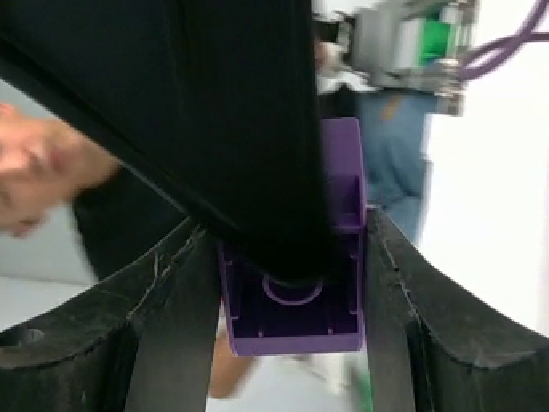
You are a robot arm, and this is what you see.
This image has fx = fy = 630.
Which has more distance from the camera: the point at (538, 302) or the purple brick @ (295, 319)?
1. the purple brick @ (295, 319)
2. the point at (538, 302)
2

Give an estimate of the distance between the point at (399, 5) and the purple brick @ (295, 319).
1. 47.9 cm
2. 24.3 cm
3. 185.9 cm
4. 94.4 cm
4

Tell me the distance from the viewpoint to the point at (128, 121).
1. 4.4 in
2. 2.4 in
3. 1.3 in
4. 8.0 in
1

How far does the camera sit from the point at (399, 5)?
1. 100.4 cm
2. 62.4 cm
1

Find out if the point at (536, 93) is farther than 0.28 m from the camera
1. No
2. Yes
2

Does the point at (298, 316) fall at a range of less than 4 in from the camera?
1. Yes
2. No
2

